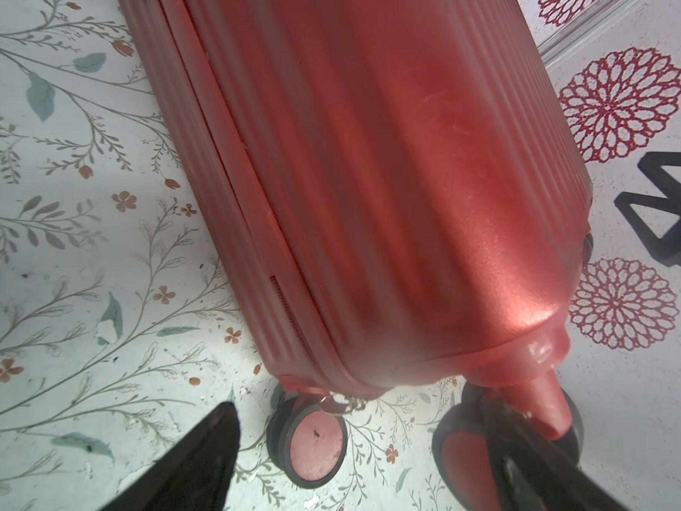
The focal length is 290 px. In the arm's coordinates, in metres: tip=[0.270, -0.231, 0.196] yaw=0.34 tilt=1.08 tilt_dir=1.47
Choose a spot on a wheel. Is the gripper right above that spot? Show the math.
Wheel: at (305, 433)
Spot straight below the gripper: (220, 409)
Offset right in the image ≈ 0.053 m
Offset up in the image ≈ -0.016 m
Image right, in the arm's axes = (cos(yaw), sin(yaw)) = (cos(0.34), sin(0.34)) = (0.943, 0.333)
Image up, in the arm's axes = (-sin(yaw), cos(yaw)) = (-0.333, 0.943)
Move = offset right × image right + offset up × image up = 0.053 × (0.943, 0.333) + (-0.016) × (-0.333, 0.943) = (0.055, 0.003) m
Goal = tip + move = (0.270, -0.231) + (0.055, 0.003) = (0.325, -0.228) m
Length of the move = √(0.055² + 0.003²) = 0.055 m
Lined up (within 0.02 m)? 0.055 ≥ 0.02, so no
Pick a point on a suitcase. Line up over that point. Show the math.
Suitcase: at (373, 141)
Spot straight below the gripper: (220, 409)
Offset right in the image ≈ -0.015 m (measured parallel to the ground, though from here the point appears right of the landing spot)
Offset up in the image ≈ 0.088 m
Image right, in the arm's axes = (cos(yaw), sin(yaw)) = (cos(0.34), sin(0.34)) = (0.943, 0.333)
Image up, in the arm's axes = (-sin(yaw), cos(yaw)) = (-0.333, 0.943)
Move = offset right × image right + offset up × image up = -0.015 × (0.943, 0.333) + 0.088 × (-0.333, 0.943) = (-0.043, 0.078) m
Goal = tip + move = (0.270, -0.231) + (-0.043, 0.078) = (0.227, -0.153) m
Length of the move = √((-0.043)² + 0.078²) = 0.089 m
Already lined up (within 0.02 m)? 0.089 ≥ 0.02, so no
